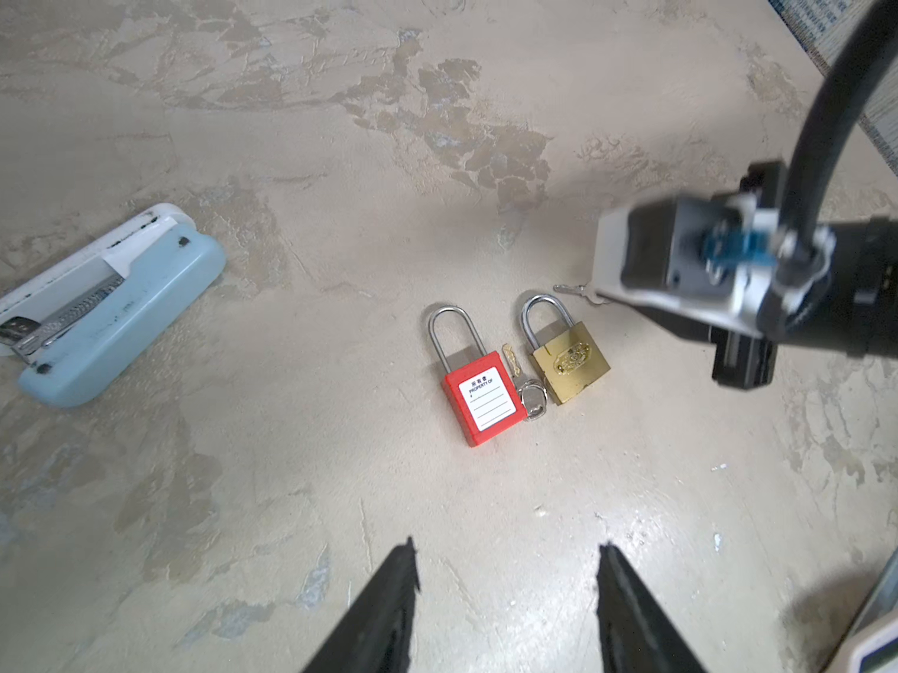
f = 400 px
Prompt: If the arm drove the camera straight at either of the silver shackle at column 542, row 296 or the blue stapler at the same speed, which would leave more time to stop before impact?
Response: the silver shackle

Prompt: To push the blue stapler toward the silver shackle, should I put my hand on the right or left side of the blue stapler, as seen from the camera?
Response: left

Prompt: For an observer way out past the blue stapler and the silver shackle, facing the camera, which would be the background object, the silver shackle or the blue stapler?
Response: the blue stapler

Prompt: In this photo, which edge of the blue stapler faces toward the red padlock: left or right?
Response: right

